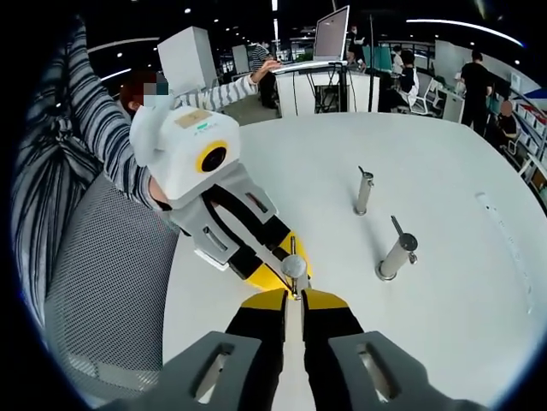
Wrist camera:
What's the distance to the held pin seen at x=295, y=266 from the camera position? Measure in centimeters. About 12.9 centimeters.
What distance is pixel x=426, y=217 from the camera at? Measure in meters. About 0.211 meters.
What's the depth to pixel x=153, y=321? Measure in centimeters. About 16.6 centimeters.
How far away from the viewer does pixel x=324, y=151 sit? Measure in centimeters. About 35.2 centimeters.
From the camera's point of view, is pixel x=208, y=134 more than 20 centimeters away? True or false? False.
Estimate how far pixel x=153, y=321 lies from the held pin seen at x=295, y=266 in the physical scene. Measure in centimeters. About 22.4 centimeters.
